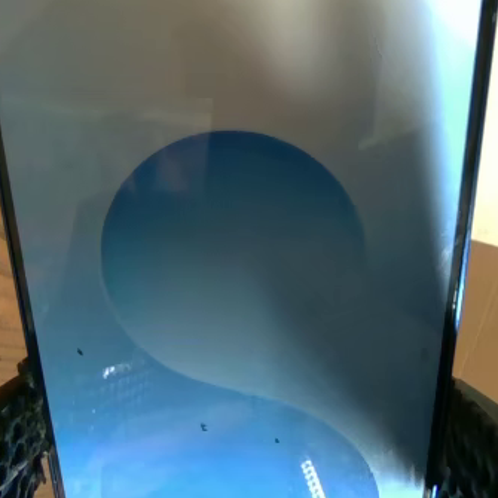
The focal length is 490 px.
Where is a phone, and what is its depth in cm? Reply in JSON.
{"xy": [234, 109], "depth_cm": 7.0}
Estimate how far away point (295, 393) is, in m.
0.08
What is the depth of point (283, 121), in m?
0.07
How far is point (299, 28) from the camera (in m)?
0.07
